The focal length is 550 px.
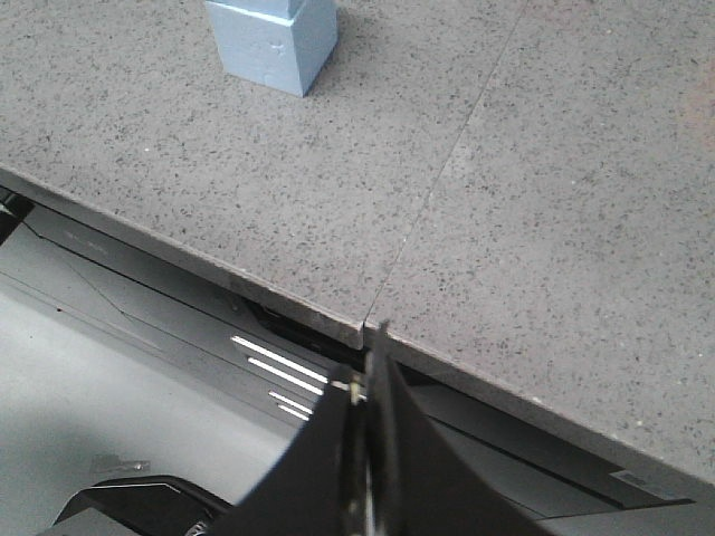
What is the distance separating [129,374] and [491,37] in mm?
1062

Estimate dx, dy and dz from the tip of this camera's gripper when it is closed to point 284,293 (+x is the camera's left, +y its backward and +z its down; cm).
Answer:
(4.2, -19.3, -1.0)

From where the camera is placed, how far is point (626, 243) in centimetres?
32.0

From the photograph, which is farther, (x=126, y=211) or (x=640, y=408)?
(x=126, y=211)

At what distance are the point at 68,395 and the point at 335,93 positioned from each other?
3.504 ft

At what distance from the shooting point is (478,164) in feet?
1.14

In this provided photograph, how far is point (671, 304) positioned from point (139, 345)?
1043 mm

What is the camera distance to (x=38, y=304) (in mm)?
1262

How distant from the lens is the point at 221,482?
3.577 feet

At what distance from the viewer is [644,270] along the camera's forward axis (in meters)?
0.31

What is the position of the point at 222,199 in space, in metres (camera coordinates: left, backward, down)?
(0.080, -0.338, -0.034)

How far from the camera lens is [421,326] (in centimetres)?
29.9

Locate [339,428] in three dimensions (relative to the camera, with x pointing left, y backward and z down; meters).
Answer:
(0.002, -0.086, 0.027)

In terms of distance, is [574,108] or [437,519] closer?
[437,519]

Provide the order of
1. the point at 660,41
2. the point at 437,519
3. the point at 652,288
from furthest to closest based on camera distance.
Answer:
the point at 660,41, the point at 652,288, the point at 437,519

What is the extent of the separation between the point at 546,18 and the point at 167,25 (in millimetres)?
279

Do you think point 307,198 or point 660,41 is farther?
point 660,41

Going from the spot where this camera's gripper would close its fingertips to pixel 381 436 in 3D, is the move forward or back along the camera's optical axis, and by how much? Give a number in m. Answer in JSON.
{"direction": "back", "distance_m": 0.031}

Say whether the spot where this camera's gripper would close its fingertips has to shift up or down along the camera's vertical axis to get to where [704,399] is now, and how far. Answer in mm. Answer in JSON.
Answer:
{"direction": "down", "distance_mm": 40}

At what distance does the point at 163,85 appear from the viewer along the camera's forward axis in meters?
0.38

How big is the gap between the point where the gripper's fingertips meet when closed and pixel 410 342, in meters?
0.18

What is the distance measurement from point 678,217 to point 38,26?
0.46m

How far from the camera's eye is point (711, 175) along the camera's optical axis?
34.1 cm

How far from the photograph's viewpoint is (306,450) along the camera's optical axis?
81 millimetres

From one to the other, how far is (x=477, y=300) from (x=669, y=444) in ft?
0.37

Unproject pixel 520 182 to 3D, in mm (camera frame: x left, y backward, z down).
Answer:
(-103, -341, -45)

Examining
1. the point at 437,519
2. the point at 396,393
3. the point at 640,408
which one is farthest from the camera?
the point at 640,408
